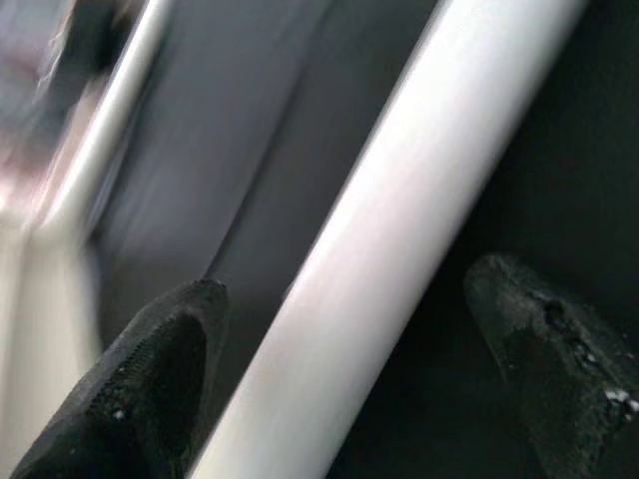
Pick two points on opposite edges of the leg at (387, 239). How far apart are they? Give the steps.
Actual size ≈ 3.1 cm
Opposite edges: (333, 209), (437, 266)
Size in pixels = √((437 - 333)² + (266 - 209)²) = 119 px
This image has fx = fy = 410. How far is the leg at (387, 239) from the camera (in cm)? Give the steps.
Distance = focal length · actual size / size in pixels = 410 · 3.1 / 119 = 10.7 cm
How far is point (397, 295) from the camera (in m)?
0.100
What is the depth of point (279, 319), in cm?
11.0
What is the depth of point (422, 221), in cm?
10.0
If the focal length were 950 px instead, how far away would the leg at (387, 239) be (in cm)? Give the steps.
Distance = focal length · actual size / size in pixels = 950 · 3.1 / 119 = 24.7 cm
